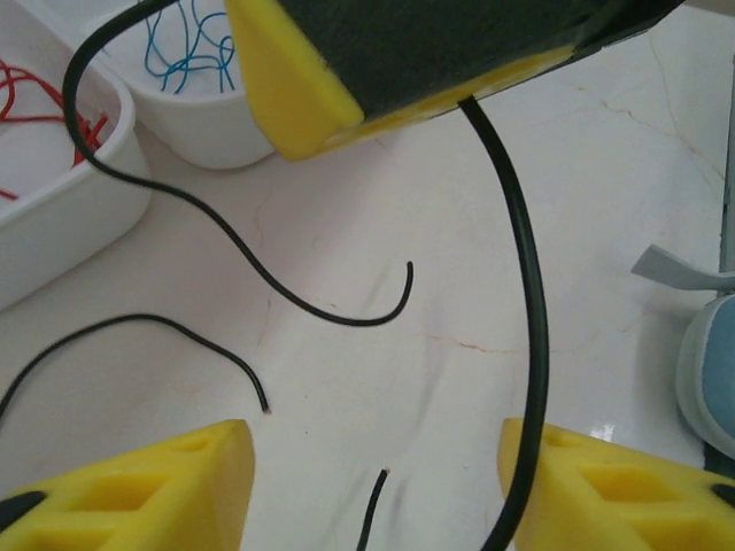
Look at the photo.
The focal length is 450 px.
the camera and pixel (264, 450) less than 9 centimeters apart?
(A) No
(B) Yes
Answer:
A
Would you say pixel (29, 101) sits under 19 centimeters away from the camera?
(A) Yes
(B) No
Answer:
B
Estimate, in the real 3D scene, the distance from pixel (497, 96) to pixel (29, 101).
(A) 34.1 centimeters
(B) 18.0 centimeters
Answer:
A
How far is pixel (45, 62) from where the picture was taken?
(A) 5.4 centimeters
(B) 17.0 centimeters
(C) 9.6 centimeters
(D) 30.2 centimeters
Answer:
D
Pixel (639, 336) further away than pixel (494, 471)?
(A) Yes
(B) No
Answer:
A
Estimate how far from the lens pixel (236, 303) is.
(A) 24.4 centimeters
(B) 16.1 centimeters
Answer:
A
